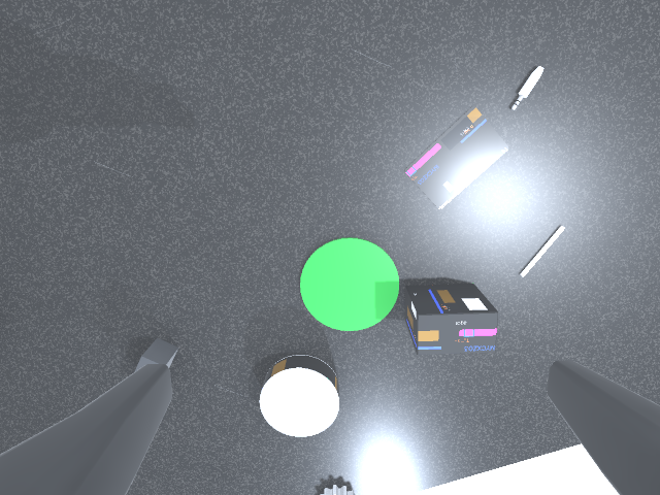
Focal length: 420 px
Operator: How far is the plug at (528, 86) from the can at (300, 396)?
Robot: 371 mm
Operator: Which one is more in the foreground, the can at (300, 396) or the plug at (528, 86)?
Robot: the plug
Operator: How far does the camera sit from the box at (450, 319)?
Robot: 368 mm
